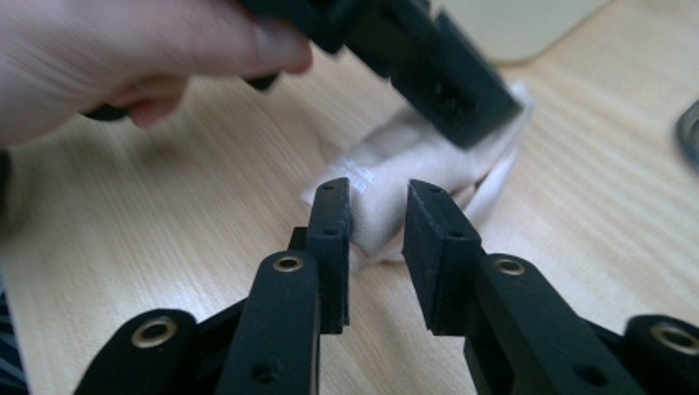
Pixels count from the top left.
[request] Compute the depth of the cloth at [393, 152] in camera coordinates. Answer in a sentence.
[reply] It's about 4.5 in away.
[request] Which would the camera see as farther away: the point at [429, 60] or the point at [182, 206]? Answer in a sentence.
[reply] I'd go with the point at [182, 206].
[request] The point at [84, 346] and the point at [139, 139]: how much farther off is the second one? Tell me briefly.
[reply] 1.9 in farther.
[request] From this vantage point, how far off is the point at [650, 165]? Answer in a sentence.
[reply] The depth is 6.0 in.
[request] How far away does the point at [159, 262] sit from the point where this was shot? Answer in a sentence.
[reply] That's 5.6 in.
